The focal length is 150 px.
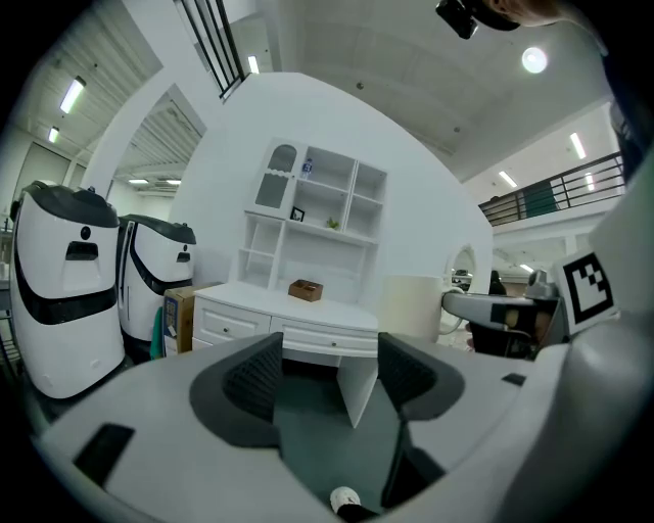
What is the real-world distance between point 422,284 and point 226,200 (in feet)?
5.376

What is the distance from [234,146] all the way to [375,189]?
1533 millimetres

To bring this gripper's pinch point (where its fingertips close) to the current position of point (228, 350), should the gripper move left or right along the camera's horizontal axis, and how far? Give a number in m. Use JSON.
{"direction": "left", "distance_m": 0.054}

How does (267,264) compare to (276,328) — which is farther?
(267,264)

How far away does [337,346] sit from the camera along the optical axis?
68.1 cm

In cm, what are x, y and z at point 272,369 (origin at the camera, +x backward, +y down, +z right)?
(-7.5, 6.3, -3.2)

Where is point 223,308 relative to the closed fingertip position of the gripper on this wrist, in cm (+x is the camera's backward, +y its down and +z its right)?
(-48.9, 16.5, -48.0)

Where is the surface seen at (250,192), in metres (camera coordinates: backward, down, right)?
(-0.954, -0.472, -0.538)

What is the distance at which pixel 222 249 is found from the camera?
1.238 m

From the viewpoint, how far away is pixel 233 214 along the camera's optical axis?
4.115 feet

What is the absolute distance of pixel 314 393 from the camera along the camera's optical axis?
1104mm

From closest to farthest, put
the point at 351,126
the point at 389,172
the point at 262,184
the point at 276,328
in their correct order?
the point at 276,328, the point at 262,184, the point at 389,172, the point at 351,126

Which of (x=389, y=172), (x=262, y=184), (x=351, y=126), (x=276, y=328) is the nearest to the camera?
(x=276, y=328)

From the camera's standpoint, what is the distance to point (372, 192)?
4.394 feet

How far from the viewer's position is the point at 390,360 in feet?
0.245

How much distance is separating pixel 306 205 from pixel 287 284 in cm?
67.5

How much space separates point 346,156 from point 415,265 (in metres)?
1.149

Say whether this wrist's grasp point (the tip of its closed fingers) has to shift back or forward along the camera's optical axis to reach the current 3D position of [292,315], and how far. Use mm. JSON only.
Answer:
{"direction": "forward", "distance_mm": 556}

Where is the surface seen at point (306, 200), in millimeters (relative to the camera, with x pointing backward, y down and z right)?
(-1260, -512, -192)

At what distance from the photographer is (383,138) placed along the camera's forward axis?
140.9 cm

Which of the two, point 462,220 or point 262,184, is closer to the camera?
point 262,184

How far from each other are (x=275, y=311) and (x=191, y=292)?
575 mm

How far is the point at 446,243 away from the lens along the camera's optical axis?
1437mm

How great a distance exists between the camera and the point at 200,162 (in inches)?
48.53

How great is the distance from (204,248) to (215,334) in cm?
100.3

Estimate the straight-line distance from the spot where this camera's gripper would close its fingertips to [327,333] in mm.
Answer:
632

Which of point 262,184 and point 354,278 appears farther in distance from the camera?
point 354,278
